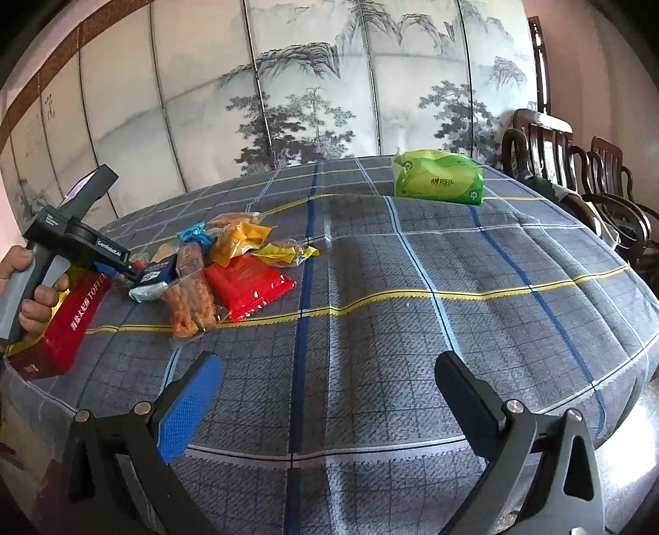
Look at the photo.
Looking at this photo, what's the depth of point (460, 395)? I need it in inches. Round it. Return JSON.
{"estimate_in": 3}

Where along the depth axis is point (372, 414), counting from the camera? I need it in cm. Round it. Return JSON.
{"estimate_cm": 11}

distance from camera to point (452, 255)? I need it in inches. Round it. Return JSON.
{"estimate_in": 9}

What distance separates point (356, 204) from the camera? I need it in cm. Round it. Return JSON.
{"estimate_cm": 31}

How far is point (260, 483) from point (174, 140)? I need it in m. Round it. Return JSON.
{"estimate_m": 1.33}

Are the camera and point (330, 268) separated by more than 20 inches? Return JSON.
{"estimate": false}

